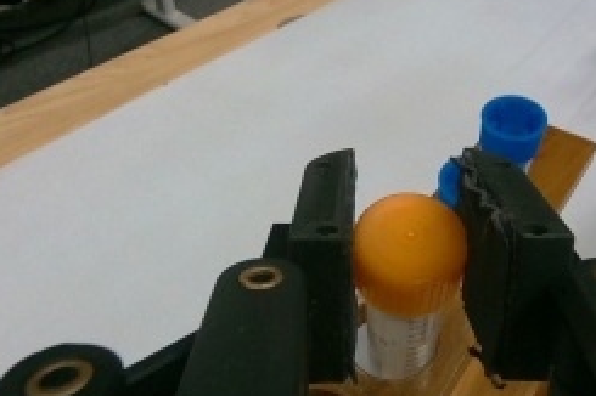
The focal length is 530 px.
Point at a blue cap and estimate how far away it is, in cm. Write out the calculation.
Position in the image: (514, 117)
Opposite edges: (483, 115), (541, 139)
Size in pixels = √((541 - 483)² + (139 - 115)²) = 63 px
Real size ≈ 1.6 cm
Distance = focal length × real size / size in pixels = 530 × 1.6 / 63 = 13.5 cm
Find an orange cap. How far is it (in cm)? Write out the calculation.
Position in the image: (409, 232)
Opposite edges: (409, 195), (409, 317)
Size in pixels = 317 - 195 = 122 px
Real size ≈ 2.0 cm
Distance = focal length × real size / size in pixels = 530 × 2.0 / 122 = 8.7 cm
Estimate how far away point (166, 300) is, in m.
0.239
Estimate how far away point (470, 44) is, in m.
0.409
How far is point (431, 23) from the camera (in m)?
0.436
